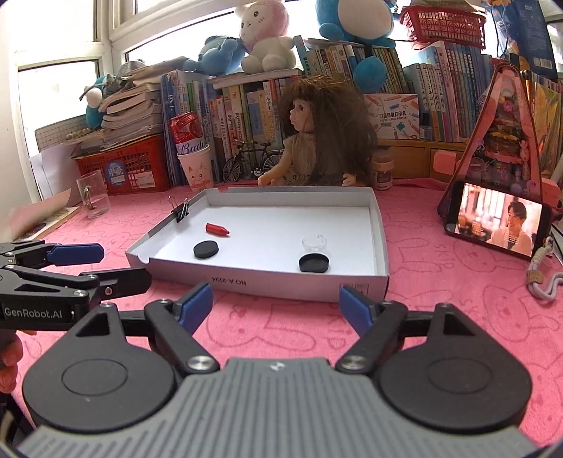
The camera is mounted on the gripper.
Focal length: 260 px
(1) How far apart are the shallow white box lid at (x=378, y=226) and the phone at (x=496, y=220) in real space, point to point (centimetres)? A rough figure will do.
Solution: Looks like 18 centimetres.
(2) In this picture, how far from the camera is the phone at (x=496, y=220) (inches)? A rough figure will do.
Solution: About 10 inches from the camera.
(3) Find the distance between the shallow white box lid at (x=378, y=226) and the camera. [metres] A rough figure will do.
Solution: About 0.31 metres from the camera.
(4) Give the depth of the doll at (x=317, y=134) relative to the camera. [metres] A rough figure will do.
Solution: Somewhere near 0.43 metres.
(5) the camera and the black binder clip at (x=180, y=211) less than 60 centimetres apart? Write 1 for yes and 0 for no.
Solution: 1
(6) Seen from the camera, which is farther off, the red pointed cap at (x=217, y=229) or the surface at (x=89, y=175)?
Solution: The surface at (x=89, y=175) is the farther one.
